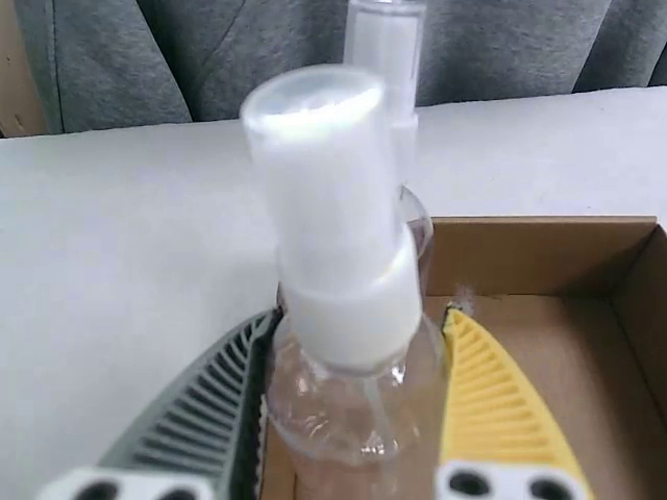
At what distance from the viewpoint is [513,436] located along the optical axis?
0.082m

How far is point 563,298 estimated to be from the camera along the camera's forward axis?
10.12 inches

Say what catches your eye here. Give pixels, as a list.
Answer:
- clear bottle [344, 406]

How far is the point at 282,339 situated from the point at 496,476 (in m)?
0.057

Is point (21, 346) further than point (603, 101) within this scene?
No

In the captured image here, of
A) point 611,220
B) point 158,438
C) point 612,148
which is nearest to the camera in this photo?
point 158,438

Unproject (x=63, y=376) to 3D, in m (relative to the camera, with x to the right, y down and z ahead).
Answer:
(-0.138, 0.063, 0.240)

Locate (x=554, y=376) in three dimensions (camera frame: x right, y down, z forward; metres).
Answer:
(0.106, 0.060, 0.227)

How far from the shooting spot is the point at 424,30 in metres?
0.349

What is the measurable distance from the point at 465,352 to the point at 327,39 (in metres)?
0.305

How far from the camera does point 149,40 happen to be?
34.0cm

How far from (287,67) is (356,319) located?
0.323 metres

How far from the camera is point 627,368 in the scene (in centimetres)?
22.6

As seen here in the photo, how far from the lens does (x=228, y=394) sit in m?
0.095

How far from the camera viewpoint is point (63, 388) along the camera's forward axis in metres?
0.236

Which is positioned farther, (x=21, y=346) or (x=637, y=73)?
(x=637, y=73)

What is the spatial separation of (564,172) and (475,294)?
5.22 inches

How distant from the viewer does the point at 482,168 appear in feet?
1.112
